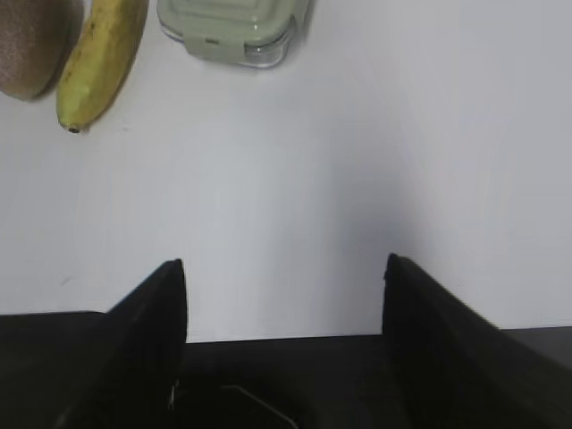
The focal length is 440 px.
Estimate the camera's range to the banana at pixel column 103, row 59. Measure in millimeters. Return JSON.
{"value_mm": 337}
How far off is the surface at column 318, row 407 from whoever took this picture (millimeters)? Return JSON.
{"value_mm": 288}
is the surface at column 134, row 368 further away than 40mm from cam
Return JSON.
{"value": true}
The banana at pixel column 103, row 59 from the surface at column 466, row 270, distance (millimeters)? Return JSON.
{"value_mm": 308}
What's the distance to the surface at column 365, row 356 from the camera position (millimeters)? Return JSON.
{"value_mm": 296}
What's the camera's distance to the surface at column 260, row 74 (millimeters)? Return JSON.
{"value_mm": 359}
